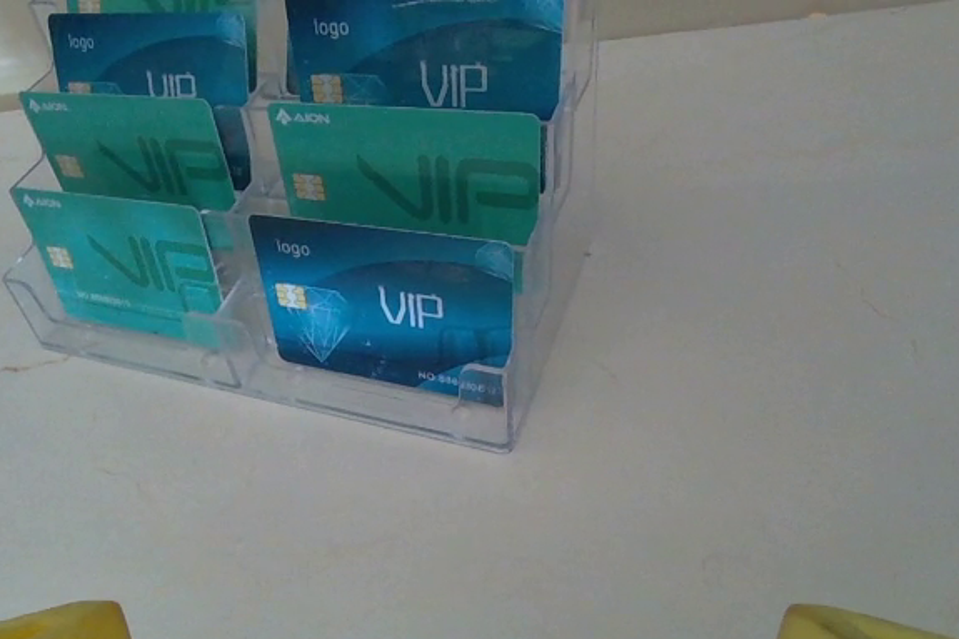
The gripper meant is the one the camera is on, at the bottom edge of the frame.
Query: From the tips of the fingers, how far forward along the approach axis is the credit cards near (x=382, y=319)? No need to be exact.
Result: 12 cm
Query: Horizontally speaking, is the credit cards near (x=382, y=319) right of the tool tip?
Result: no
